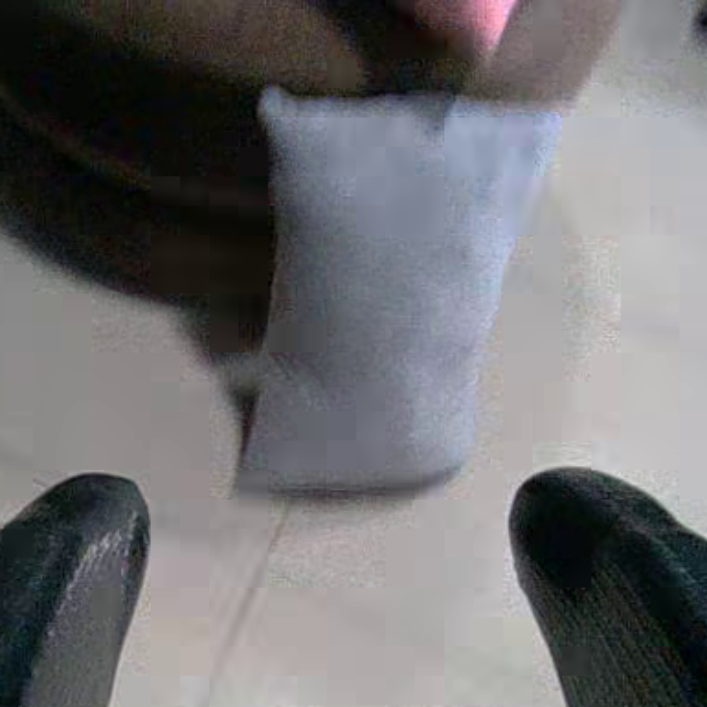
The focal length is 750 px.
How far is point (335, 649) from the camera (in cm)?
73.2
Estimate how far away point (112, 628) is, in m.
0.090
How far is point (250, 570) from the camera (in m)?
0.759
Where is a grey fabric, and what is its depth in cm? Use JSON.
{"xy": [404, 193], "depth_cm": 63.2}
